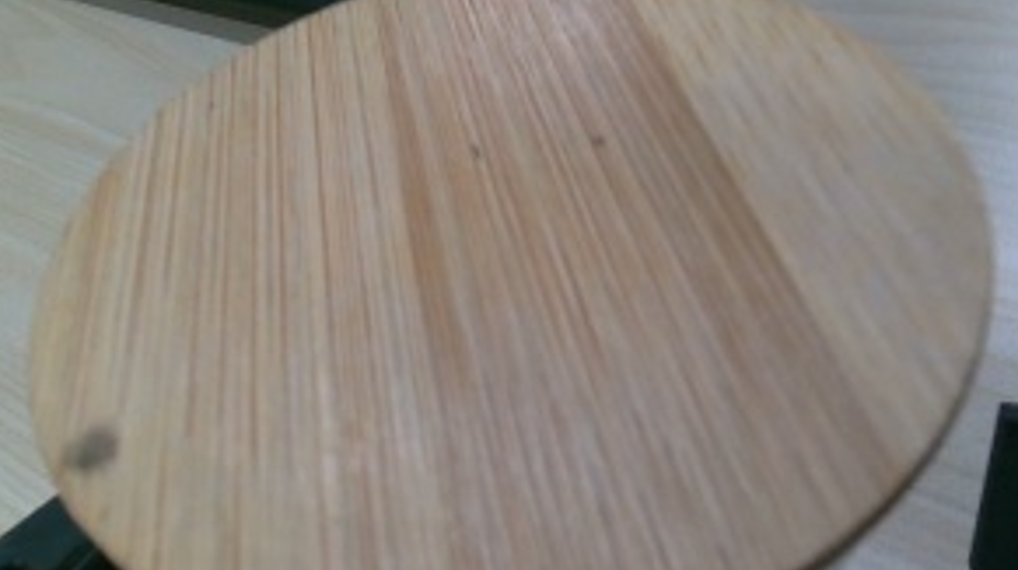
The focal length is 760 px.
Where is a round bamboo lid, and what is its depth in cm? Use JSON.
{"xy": [509, 312], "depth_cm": 5.1}
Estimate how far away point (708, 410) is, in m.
0.04
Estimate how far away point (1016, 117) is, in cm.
18.3
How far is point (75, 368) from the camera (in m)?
0.05
